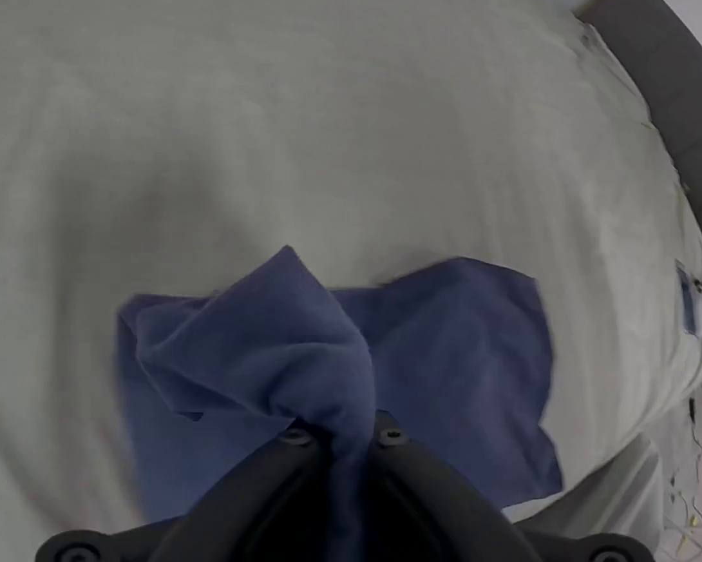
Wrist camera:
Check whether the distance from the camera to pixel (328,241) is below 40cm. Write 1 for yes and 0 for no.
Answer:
1
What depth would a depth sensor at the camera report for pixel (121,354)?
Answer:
18.2cm
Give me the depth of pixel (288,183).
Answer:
25.8cm
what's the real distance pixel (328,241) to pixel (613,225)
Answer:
47.2cm
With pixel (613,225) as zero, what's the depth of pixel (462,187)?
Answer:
-13.1cm
